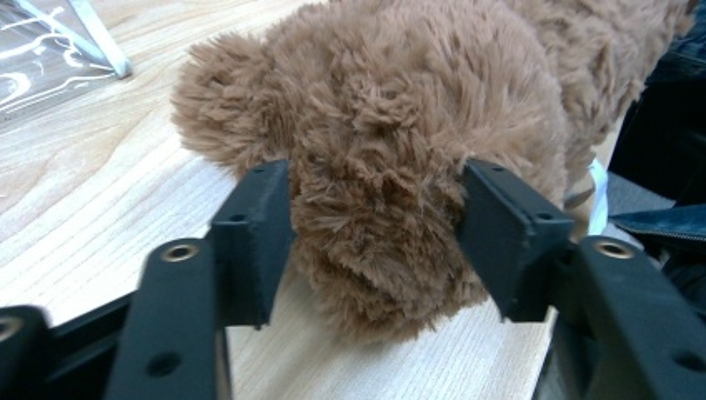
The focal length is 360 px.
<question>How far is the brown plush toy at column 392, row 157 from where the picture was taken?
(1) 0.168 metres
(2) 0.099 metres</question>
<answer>2</answer>
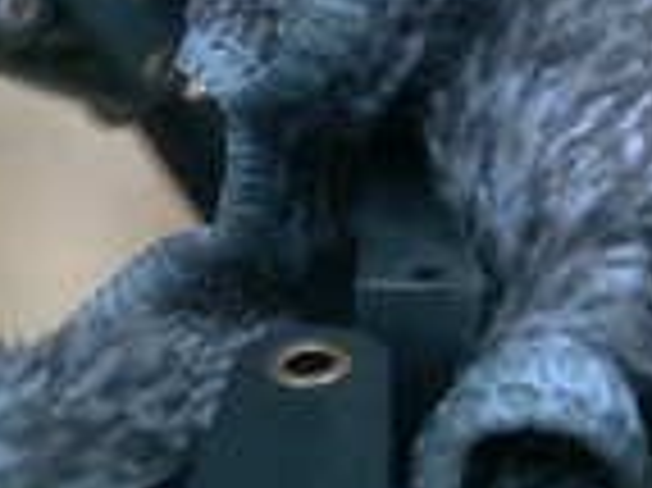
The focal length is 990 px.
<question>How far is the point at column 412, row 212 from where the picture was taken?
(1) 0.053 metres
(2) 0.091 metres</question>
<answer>2</answer>
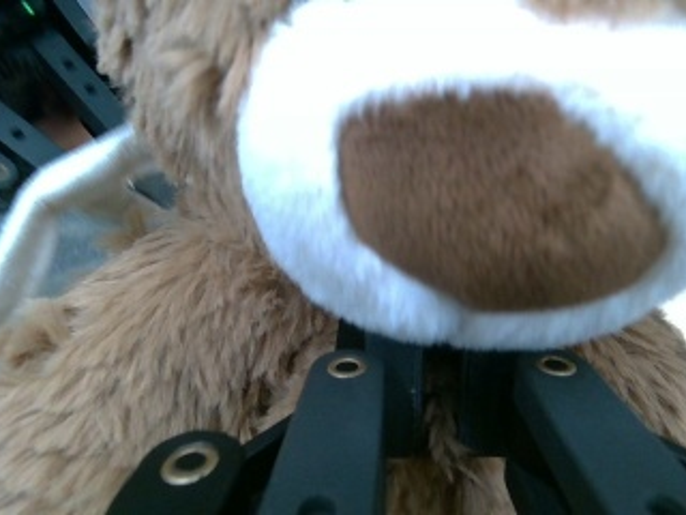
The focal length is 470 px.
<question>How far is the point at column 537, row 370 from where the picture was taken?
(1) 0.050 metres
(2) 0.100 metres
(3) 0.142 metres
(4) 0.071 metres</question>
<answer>4</answer>
